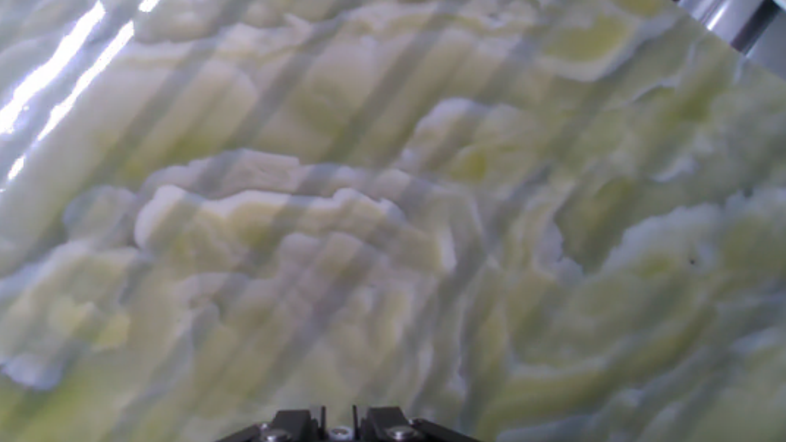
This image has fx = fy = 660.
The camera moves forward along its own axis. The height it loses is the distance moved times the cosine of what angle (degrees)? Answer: about 6 deg
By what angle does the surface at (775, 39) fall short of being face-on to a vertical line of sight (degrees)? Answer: about 2 deg
